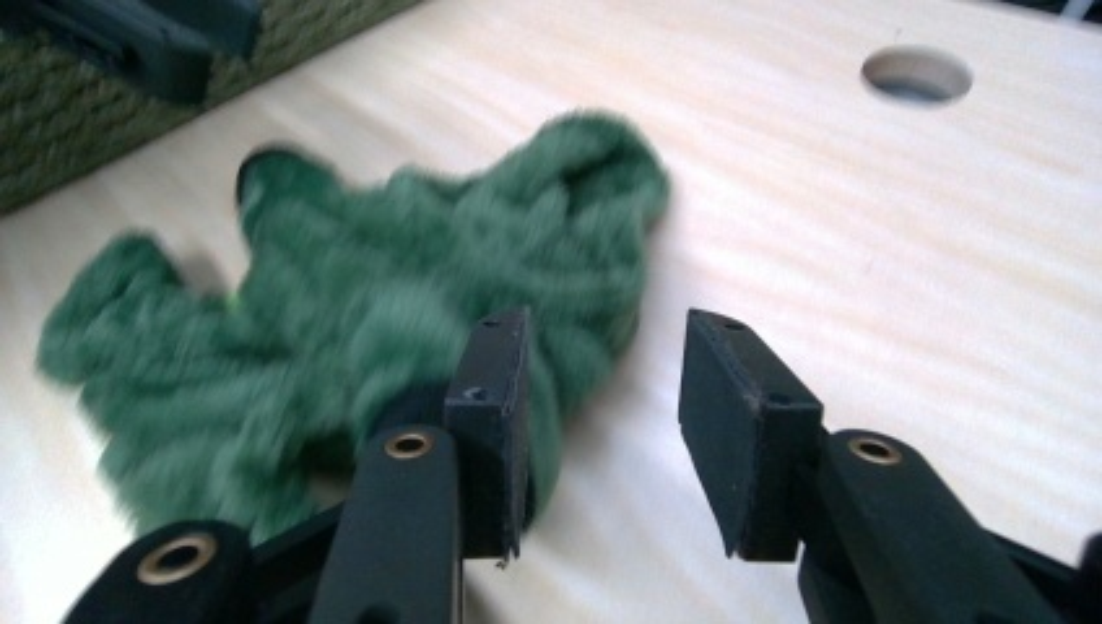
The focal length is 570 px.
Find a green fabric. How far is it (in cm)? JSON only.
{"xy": [391, 261], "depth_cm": 18.7}
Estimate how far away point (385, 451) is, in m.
0.068
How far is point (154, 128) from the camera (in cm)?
31.4
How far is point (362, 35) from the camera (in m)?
0.363
